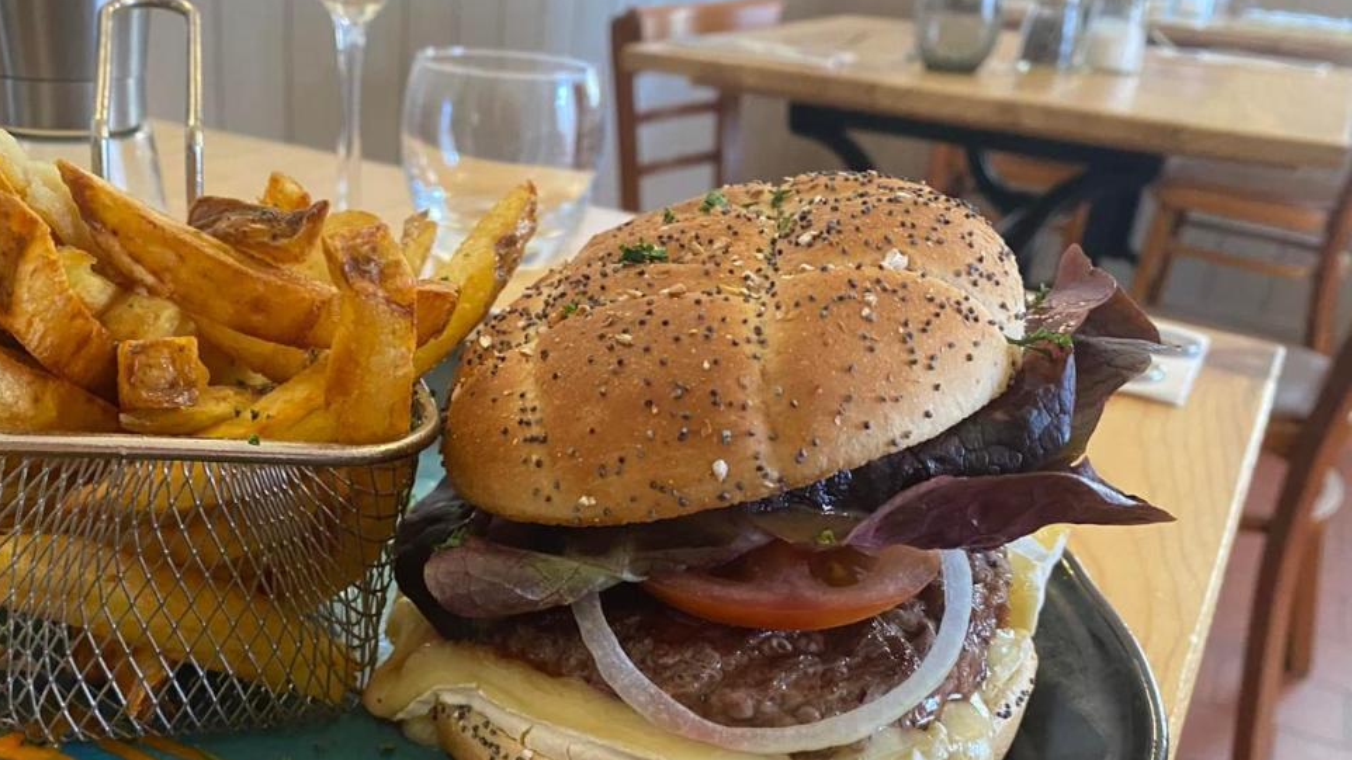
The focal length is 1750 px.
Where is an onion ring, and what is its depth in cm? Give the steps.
Location: (796, 734)
Endpoints: (617, 693), (957, 659)
Size in the image = √((957 − 617)² + (693 − 659)²) = 342 px
Real size ≈ 6.2 cm
Distance = focal length × real size ÷ size in the image = 1750 × 6.2 ÷ 342 = 31.7 cm
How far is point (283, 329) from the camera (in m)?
0.307
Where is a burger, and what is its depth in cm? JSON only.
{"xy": [756, 524], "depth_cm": 31.7}
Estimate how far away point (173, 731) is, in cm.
32.1
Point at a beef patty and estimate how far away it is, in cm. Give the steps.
Location: (769, 658)
Endpoints: (491, 648), (987, 648)
Size in the image = 987 − 491 = 496 px
Real size ≈ 9.2 cm
Distance = focal length × real size ÷ size in the image = 1750 × 9.2 ÷ 496 = 32.5 cm
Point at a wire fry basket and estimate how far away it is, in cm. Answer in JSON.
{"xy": [153, 576], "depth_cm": 31.1}
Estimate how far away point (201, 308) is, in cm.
30.2
